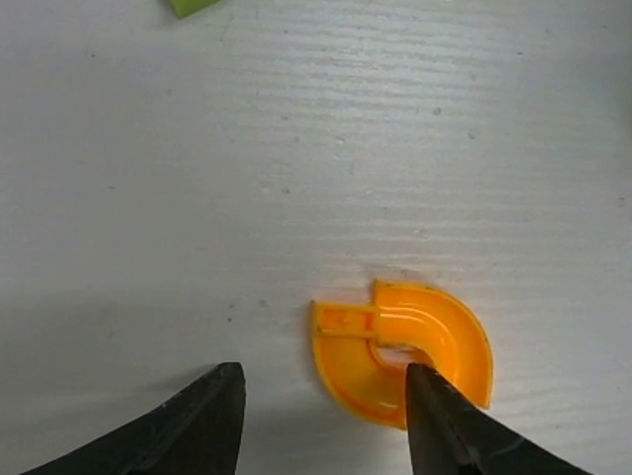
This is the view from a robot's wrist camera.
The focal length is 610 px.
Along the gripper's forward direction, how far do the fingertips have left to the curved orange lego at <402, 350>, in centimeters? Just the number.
1.0
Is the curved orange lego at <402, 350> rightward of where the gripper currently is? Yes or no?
Yes.
